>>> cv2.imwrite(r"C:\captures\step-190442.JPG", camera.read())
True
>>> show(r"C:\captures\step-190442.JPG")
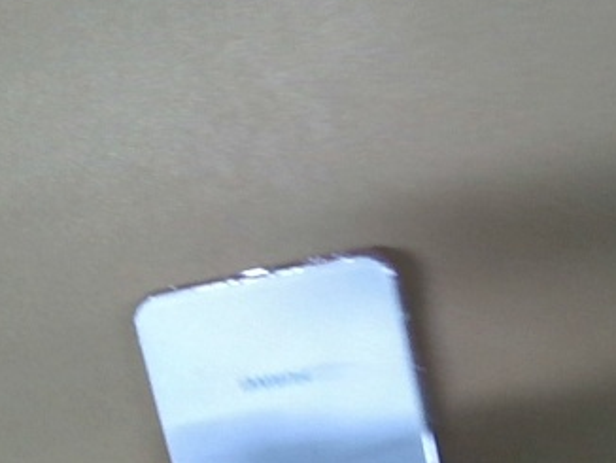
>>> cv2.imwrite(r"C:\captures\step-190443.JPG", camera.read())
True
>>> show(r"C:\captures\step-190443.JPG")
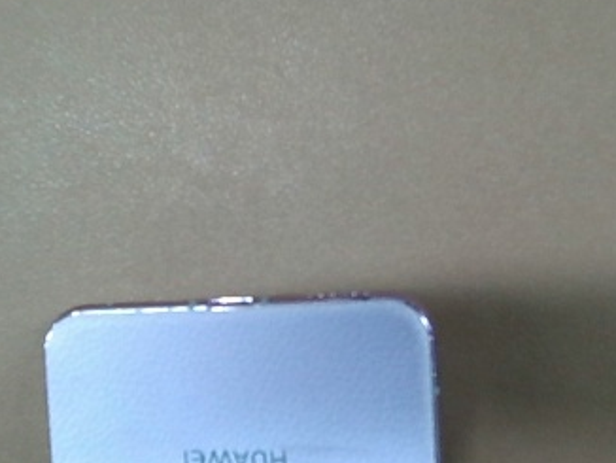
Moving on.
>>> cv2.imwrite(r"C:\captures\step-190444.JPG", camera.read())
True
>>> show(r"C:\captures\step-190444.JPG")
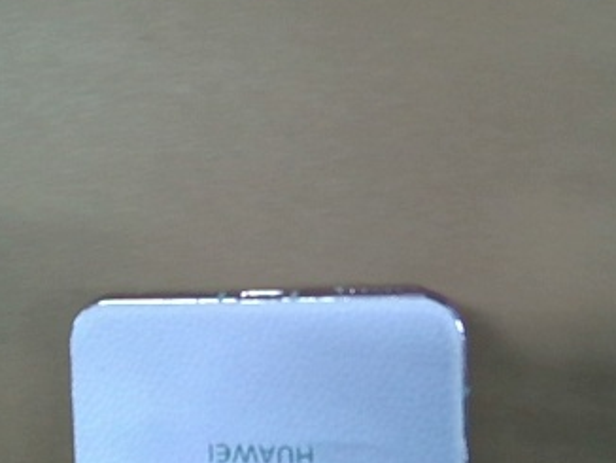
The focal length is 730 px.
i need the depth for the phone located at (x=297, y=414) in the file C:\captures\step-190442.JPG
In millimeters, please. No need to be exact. 194 mm
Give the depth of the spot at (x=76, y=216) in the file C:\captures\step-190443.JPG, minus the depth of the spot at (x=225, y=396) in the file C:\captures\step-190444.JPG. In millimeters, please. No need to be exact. 24 mm
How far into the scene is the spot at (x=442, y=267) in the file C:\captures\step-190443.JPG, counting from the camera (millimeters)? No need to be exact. 146 mm
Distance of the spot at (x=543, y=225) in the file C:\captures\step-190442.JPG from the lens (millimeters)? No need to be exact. 192 mm
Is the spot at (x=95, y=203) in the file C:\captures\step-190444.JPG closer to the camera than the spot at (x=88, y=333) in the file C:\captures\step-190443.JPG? no
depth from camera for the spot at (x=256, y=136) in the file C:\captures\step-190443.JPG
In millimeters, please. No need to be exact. 150 mm
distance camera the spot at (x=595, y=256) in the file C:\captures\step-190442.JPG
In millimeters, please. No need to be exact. 190 mm
